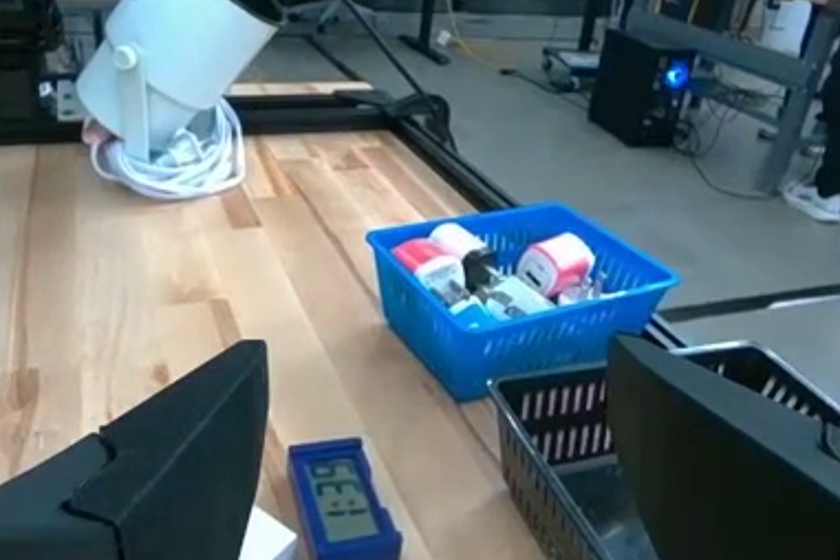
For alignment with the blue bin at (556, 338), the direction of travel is right.
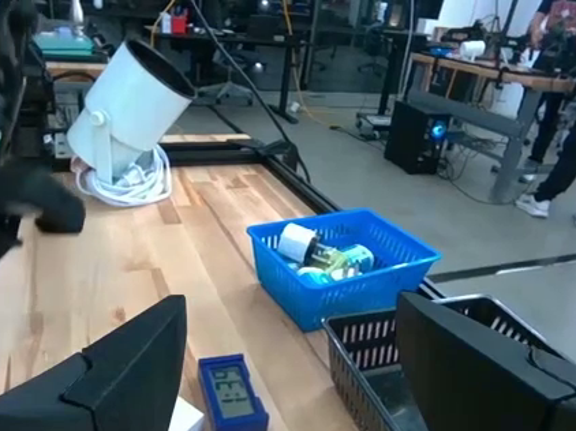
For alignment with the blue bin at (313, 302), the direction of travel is right.
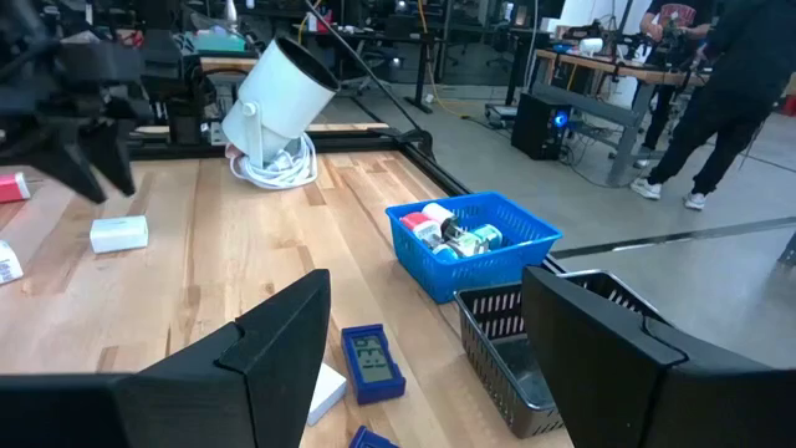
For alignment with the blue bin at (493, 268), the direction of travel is right.
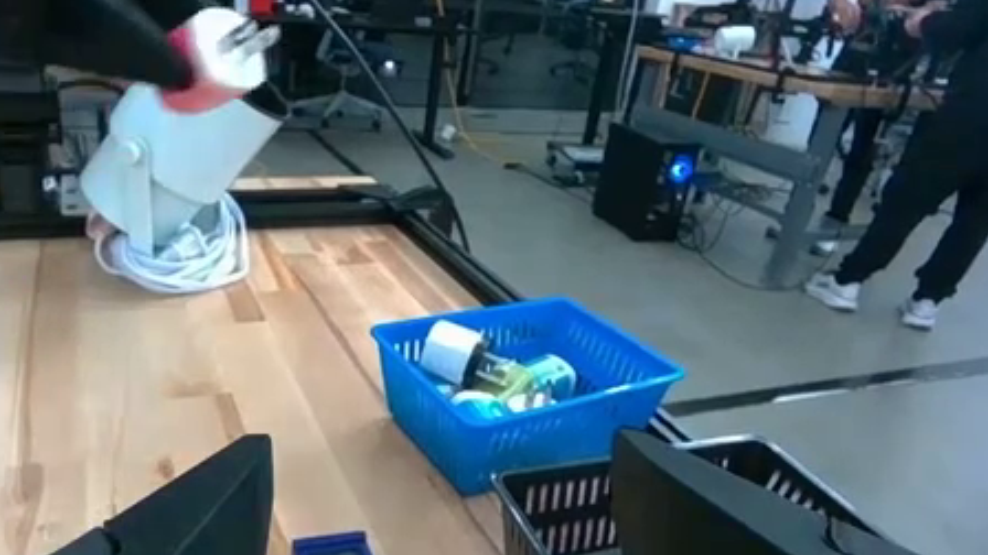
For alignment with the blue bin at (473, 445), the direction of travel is right.
